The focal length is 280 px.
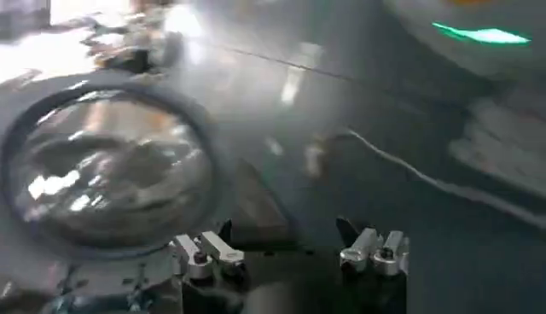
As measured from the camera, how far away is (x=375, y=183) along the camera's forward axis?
56.5 centimetres
